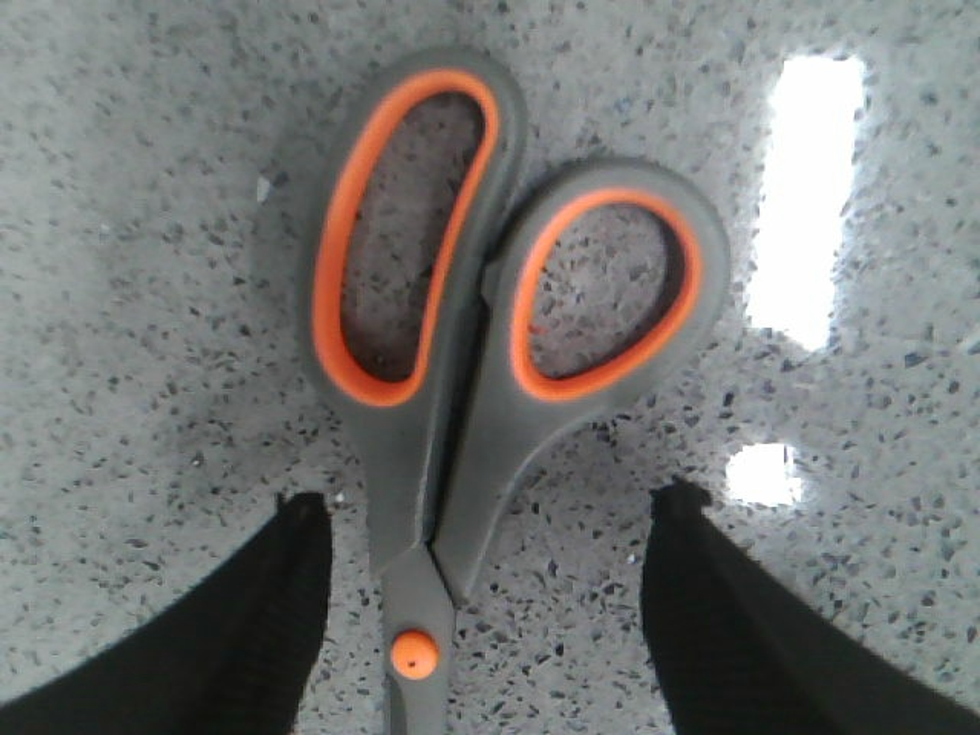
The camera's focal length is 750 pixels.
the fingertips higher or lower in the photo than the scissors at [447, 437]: lower
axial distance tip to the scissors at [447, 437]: 4 centimetres
